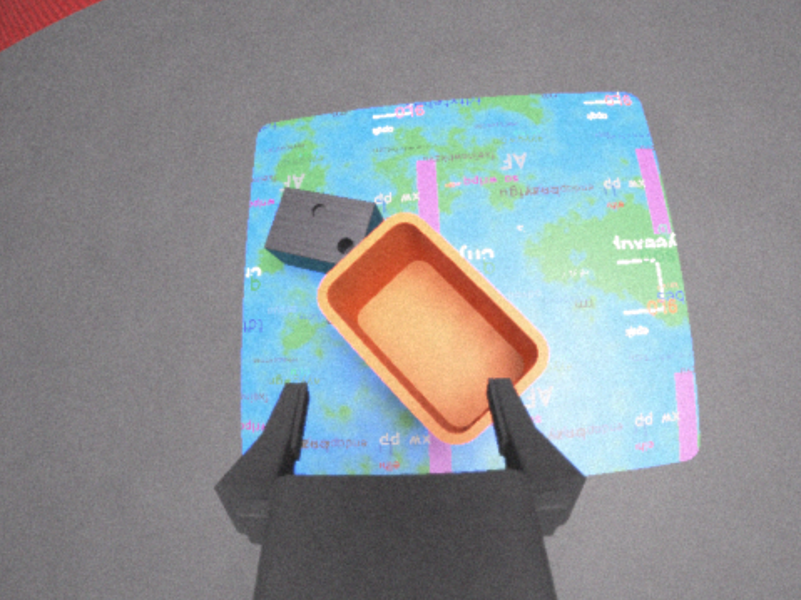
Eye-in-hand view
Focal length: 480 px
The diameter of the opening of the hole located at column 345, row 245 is 0.5 inches.
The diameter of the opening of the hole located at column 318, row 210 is 0.4 inches.
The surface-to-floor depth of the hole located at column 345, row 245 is 0.8 inches.
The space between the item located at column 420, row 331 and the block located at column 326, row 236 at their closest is 0.2 inches.
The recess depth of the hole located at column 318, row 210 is 0.2 inches.
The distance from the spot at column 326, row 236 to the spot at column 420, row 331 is 3.8 inches.
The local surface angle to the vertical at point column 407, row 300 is 90°.
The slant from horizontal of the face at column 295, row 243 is 1°.
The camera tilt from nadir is 15°.
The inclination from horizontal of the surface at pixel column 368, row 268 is 90°.
